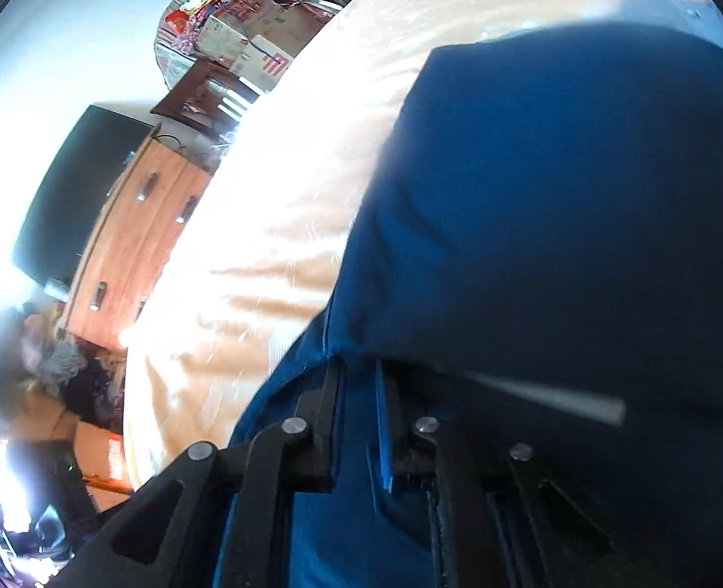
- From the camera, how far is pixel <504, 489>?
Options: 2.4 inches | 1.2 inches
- 2.4 inches
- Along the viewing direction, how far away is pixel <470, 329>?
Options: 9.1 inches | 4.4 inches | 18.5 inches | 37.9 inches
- 4.4 inches
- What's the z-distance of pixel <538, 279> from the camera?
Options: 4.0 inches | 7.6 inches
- 4.0 inches
